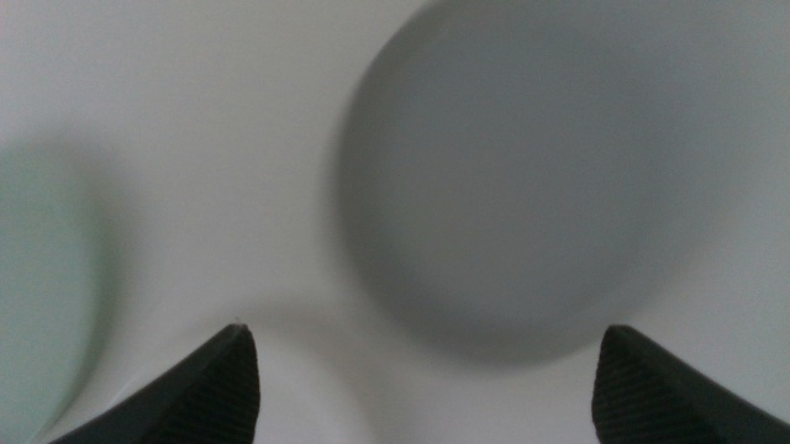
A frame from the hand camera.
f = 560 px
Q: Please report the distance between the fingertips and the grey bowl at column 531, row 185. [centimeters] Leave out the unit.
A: 16.9
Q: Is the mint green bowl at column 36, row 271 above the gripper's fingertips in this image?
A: yes
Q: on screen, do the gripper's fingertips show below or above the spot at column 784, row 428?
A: above
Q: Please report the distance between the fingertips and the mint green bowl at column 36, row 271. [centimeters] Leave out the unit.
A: 32.7
